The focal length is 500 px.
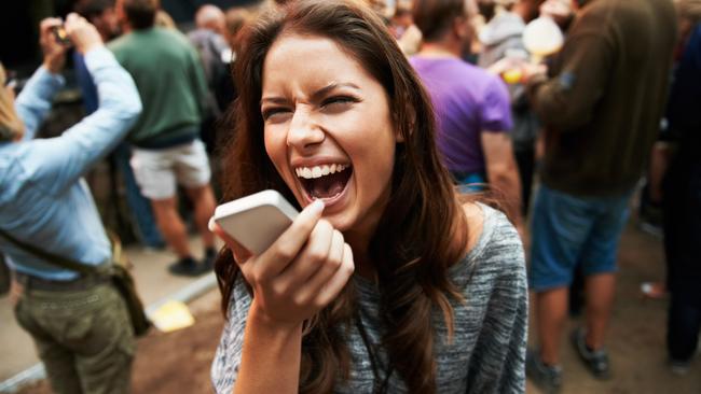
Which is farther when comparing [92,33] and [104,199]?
[104,199]

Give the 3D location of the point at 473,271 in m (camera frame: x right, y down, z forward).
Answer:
(0.31, 0.19, 1.24)

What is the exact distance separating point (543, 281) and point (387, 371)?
1783mm

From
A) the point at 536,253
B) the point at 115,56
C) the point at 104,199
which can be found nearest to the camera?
the point at 536,253

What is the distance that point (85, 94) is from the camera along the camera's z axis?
3908mm

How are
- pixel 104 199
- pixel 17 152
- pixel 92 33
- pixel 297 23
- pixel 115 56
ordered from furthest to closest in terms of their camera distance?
pixel 104 199, pixel 115 56, pixel 92 33, pixel 17 152, pixel 297 23

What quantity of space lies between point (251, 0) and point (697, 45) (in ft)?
27.5

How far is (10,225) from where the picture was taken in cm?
178

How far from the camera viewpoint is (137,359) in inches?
124

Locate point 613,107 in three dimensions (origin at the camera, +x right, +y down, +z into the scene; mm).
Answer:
(1227, -421, 2314)

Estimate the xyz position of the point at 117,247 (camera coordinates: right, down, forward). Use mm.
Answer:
(-1124, 241, 2385)

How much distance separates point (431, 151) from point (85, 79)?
11.6 feet

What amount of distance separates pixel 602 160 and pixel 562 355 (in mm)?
1327

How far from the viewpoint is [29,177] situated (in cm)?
172

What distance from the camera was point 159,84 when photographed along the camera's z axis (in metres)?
3.71

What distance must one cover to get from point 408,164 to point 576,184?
5.29ft

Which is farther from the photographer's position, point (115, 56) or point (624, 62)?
point (115, 56)

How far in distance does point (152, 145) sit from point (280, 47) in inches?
121

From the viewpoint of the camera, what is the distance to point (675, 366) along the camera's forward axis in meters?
2.88

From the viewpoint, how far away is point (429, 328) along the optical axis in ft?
3.93

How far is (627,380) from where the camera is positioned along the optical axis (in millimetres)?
2836

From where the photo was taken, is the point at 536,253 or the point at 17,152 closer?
the point at 17,152

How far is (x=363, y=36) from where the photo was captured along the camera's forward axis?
1.06 m
